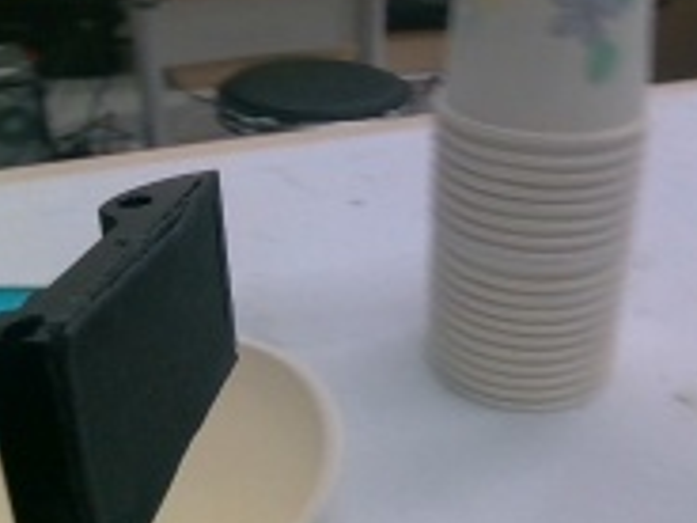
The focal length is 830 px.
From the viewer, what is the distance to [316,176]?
1.545 ft

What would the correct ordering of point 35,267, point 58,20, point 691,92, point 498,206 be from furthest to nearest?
point 58,20, point 691,92, point 35,267, point 498,206

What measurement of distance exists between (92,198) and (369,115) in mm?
851

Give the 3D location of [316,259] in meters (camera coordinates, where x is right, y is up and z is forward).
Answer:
(-0.013, 0.001, 0.386)

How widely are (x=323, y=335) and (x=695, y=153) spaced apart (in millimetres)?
307

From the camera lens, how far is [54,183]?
1.509 ft

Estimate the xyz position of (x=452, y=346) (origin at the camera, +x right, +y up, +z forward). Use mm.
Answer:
(37, -30, 290)

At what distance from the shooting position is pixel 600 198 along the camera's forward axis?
24.9cm

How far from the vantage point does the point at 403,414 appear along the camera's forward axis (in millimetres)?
287

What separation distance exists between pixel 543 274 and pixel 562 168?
3.7cm

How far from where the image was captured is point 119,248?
0.287 feet

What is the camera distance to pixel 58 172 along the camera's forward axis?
0.474 meters

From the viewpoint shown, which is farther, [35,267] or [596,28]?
[35,267]

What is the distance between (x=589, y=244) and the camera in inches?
10.18

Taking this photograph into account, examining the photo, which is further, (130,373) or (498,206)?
(498,206)

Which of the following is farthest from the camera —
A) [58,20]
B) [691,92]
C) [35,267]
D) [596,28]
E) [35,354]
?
[58,20]

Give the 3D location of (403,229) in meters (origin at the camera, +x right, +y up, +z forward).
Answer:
(0.029, 0.016, 0.411)

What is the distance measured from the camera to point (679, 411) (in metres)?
0.284

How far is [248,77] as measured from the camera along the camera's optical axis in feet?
4.457

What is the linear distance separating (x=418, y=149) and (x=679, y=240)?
175mm

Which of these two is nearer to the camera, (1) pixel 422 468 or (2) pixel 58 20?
(1) pixel 422 468

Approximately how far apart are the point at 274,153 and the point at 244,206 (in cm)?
7.6

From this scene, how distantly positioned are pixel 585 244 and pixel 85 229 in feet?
0.826
